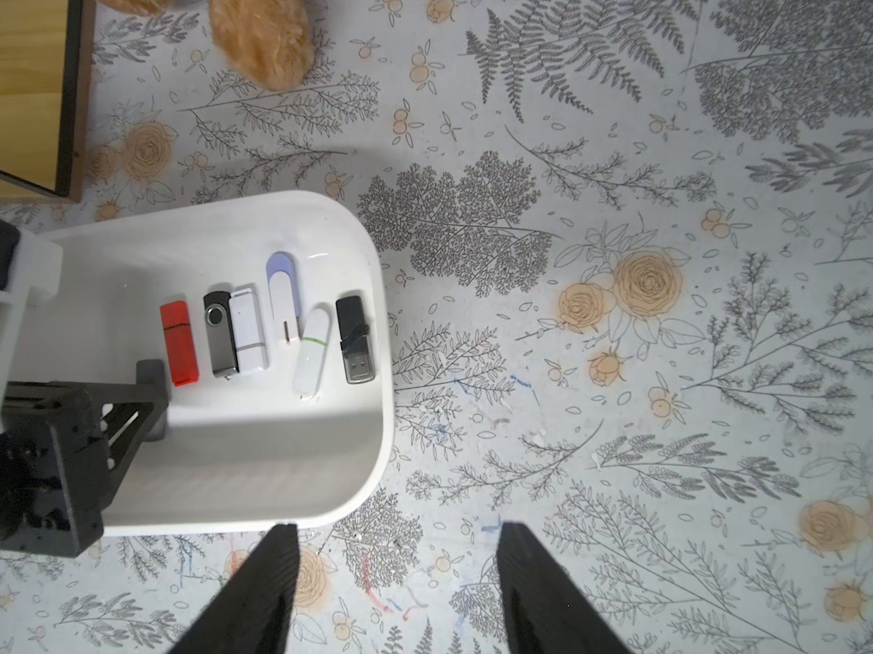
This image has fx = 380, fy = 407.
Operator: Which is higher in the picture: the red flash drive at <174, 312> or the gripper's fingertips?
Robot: the red flash drive at <174, 312>
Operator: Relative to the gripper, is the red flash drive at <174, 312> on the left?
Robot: yes
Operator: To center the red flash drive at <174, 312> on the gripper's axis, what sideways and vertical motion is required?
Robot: 16.4 cm to the left / 2.3 cm down
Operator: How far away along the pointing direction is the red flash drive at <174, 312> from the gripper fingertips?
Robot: 18.5 cm
